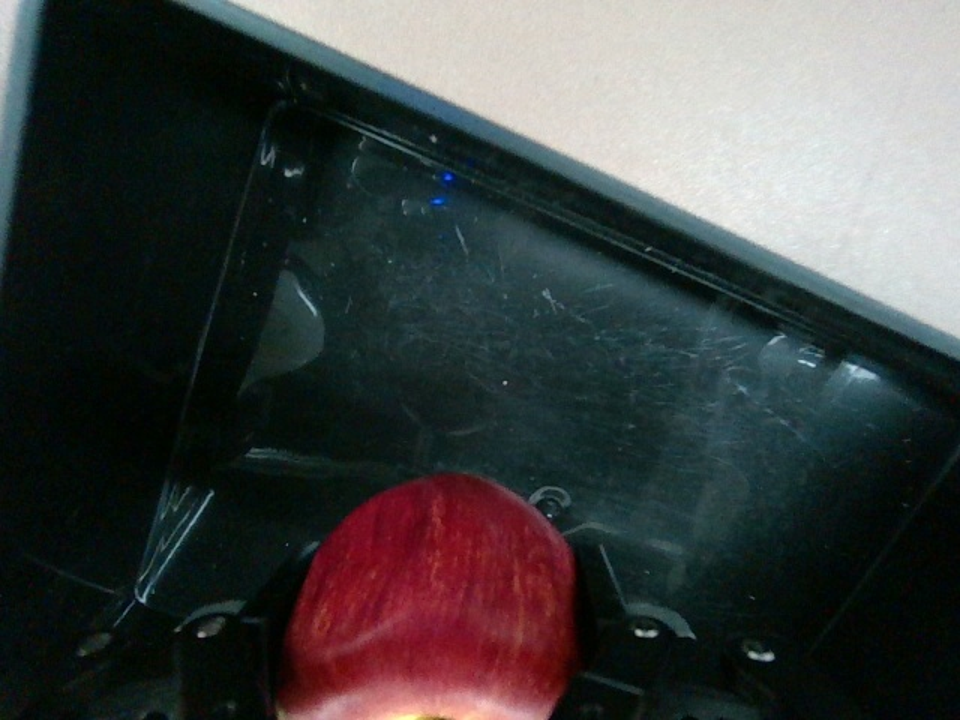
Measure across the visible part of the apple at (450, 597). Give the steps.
Physical span ≈ 5.6 cm
Edges: (299, 597), (575, 597)
Apparent span = 575 - 299 = 276 px
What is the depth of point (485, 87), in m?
0.190
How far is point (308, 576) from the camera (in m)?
0.122
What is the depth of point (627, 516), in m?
0.244
